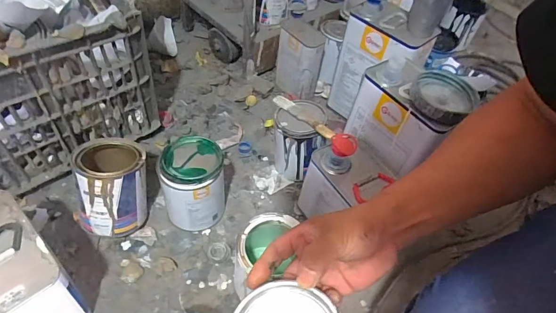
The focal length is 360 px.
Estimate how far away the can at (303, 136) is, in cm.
72.7
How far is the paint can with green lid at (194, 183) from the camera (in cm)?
62.9
